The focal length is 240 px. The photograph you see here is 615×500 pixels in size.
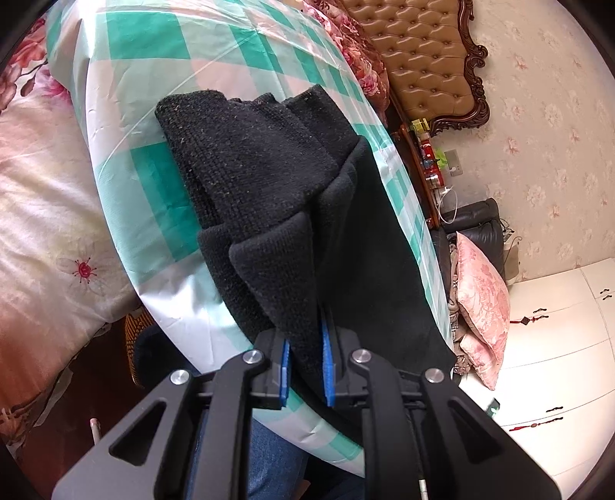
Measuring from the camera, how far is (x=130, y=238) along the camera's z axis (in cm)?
8.5

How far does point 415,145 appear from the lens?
1070 mm

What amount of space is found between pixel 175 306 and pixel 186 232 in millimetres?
37

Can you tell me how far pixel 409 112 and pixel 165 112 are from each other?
149.4 cm

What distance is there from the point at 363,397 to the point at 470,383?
160.9 centimetres

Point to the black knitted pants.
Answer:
[261, 180]

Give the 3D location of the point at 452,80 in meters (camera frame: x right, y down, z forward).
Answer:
(0.855, -1.013, 0.919)

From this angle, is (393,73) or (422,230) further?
(393,73)

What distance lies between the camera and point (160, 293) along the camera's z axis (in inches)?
3.76

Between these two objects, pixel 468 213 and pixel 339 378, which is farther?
pixel 468 213

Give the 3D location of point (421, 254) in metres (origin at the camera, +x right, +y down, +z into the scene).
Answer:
(0.253, 0.002, 0.481)

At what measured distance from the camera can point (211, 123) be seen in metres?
0.095

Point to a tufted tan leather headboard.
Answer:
[419,57]

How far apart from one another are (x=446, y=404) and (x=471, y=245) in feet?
4.335

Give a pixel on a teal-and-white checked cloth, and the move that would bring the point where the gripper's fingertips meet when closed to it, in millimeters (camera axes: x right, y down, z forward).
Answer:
(238, 57), offset (-58, -202, 15)

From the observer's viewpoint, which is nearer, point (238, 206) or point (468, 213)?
point (238, 206)

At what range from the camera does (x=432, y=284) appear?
1.729 feet

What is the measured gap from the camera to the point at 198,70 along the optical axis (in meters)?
0.114

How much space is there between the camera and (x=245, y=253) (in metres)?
0.089

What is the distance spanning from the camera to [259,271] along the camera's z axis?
9.0 centimetres
